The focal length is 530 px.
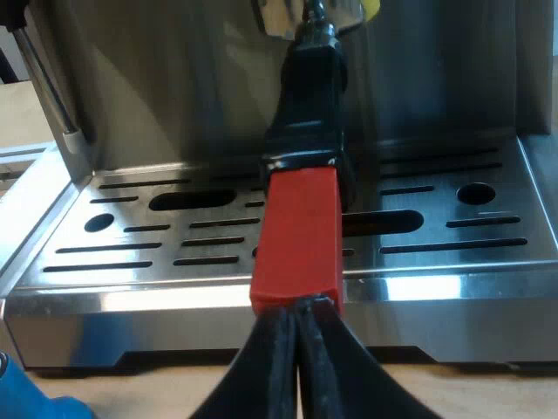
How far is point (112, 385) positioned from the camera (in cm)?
30.3

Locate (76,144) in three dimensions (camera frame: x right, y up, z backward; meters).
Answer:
(-0.140, 0.050, -0.358)

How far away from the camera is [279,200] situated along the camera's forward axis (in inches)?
5.66

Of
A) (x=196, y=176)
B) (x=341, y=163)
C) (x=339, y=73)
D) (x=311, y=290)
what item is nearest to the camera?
(x=311, y=290)

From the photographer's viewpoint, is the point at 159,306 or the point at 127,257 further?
the point at 127,257

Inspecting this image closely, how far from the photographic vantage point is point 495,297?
23.2 centimetres

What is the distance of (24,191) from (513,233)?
33.3 centimetres

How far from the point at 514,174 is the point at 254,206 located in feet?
0.475

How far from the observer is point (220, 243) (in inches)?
11.57

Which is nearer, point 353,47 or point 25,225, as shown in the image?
point 353,47

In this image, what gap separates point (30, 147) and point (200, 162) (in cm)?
24.0

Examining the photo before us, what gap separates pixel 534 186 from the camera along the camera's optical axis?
0.908ft

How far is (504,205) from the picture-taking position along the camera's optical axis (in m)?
0.269

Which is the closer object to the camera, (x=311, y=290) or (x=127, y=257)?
(x=311, y=290)

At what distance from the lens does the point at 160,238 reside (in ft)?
1.004

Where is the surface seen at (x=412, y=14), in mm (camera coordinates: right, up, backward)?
(68, 110, -288)

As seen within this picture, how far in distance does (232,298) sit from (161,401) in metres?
0.076

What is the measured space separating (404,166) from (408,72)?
0.053 meters

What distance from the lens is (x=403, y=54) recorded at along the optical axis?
301 mm

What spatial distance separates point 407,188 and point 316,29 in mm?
114

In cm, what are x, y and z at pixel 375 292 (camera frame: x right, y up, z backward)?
(4.1, -3.4, -24.6)

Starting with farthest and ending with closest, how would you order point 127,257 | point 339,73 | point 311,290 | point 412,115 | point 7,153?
point 7,153 > point 412,115 > point 127,257 > point 339,73 > point 311,290

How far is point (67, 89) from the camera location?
0.343 meters
